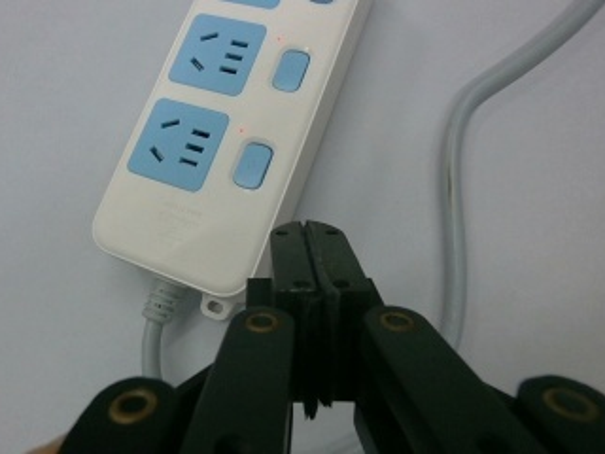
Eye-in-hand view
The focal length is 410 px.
In this image, the depth of the white power strip at [235, 133] is roughly 0.158 m.
From the viewpoint of this photo, the surface at [500, 288] is 0.163 m away.
Of the surface at [509, 108] and the surface at [528, 366], the one nearer the lens is the surface at [528, 366].
The estimated depth of the surface at [416, 131] from the camera is 0.182 m.
The camera is separated from the surface at [494, 46] by 0.188 m.
In this image, the depth of the surface at [142, 31] is roughly 0.212 m.
